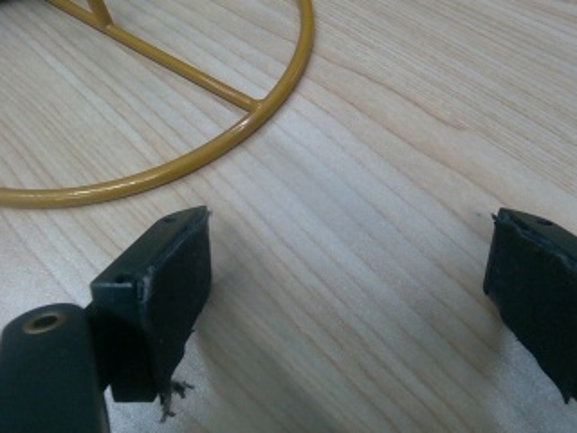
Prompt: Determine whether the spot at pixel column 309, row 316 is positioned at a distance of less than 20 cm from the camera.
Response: Yes

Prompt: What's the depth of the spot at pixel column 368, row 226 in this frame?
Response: Roughly 11.3 cm

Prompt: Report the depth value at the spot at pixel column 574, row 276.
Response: Roughly 6.2 cm

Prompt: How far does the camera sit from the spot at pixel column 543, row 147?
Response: Roughly 12.3 cm

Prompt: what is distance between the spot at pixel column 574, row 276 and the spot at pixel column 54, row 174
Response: Roughly 13.9 cm

